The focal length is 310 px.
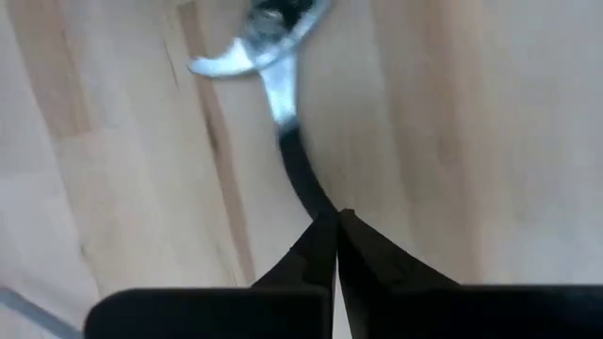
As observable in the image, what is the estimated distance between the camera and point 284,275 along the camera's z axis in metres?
0.06

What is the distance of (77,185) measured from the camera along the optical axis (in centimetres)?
16.2

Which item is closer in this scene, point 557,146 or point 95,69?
point 557,146

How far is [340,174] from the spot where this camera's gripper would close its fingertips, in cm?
3.7

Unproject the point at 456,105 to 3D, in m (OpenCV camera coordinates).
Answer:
(0.064, -0.028, 0.130)

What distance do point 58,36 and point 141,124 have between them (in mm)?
60

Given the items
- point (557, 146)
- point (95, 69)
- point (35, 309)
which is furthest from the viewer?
point (35, 309)

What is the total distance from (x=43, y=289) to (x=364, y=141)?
201 mm

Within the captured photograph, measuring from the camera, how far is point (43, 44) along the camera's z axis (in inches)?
5.96

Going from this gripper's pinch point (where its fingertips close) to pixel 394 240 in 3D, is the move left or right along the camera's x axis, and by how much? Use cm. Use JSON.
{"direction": "right", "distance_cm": 3.0}

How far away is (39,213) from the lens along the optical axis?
0.17 m

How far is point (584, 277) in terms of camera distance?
0.13 m

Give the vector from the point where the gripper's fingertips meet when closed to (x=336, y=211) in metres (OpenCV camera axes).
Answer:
(0.003, 0.001, 0.036)

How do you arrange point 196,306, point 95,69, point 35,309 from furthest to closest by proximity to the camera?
point 35,309 → point 95,69 → point 196,306

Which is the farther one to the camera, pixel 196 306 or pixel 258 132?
pixel 258 132

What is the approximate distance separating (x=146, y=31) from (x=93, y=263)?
0.13 meters

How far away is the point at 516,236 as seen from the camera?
0.444 feet

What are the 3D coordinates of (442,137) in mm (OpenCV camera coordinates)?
(59, -15, 133)

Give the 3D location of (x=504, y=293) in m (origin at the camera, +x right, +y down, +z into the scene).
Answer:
(0.023, 0.014, 0.035)

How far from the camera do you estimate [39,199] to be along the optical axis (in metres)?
0.17

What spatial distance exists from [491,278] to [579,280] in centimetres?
3.7

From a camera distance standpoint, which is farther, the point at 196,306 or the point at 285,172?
the point at 285,172

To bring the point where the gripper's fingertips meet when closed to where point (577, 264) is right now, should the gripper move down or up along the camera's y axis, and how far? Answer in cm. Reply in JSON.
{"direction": "down", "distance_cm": 2.3}

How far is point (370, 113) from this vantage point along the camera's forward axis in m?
0.14

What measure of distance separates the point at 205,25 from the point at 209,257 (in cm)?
11.3

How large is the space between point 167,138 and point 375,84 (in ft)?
0.34

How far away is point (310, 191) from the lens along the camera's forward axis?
0.475 ft
